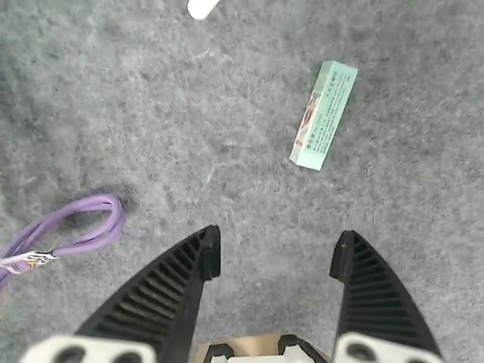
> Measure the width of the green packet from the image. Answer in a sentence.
My estimate is 0.8 inches.
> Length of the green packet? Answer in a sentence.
My estimate is 2.4 inches.
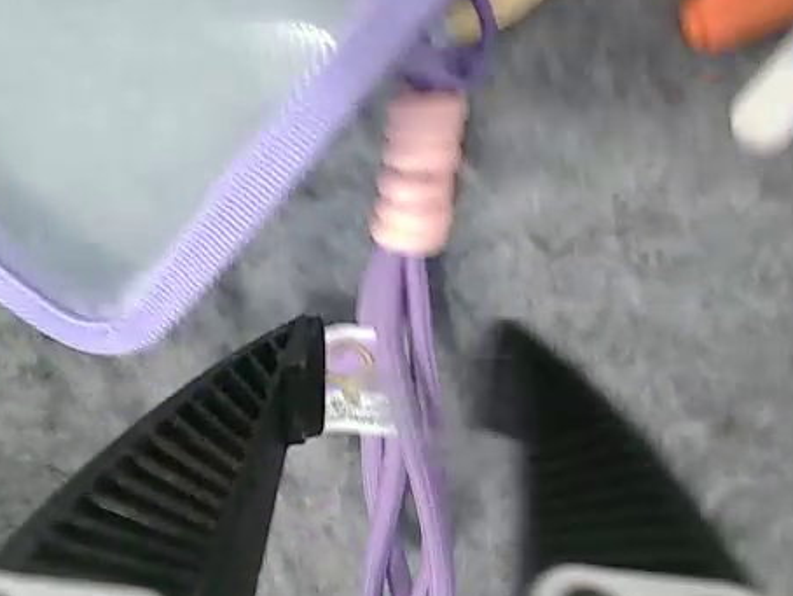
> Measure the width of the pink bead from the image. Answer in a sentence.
My estimate is 0.6 inches.
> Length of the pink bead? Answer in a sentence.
My estimate is 1.4 inches.
